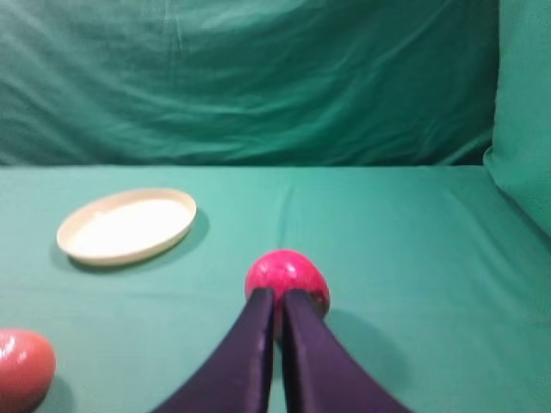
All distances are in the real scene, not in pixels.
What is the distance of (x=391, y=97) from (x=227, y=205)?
31.8 cm

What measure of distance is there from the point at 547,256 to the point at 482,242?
65mm

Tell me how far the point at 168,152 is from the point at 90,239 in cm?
28.7

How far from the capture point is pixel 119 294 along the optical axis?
0.48m

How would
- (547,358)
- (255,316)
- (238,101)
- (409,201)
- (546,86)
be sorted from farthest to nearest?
(238,101) > (409,201) > (546,86) > (547,358) > (255,316)

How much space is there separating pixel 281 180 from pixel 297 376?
0.62 m

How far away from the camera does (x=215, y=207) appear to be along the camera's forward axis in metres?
0.63

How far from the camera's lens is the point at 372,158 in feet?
2.45

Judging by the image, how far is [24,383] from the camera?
33.5 cm

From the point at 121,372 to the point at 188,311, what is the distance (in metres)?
0.09

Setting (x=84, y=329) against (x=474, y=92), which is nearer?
(x=84, y=329)

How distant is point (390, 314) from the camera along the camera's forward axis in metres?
0.42

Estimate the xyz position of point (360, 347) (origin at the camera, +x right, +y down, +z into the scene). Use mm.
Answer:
(77, 133, 385)

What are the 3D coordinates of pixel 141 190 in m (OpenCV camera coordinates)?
(-0.209, -0.014, 0.668)

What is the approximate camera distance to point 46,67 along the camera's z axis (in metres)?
0.80

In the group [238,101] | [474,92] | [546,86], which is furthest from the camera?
[238,101]

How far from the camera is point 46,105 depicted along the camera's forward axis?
83.3cm

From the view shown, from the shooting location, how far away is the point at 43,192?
739 mm

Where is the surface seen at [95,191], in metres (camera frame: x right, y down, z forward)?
(-0.302, -0.014, 0.723)

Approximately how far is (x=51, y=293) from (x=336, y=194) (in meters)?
0.40

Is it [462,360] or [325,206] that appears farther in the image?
[325,206]

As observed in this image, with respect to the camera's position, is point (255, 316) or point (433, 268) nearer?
point (255, 316)

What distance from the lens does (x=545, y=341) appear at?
0.38m
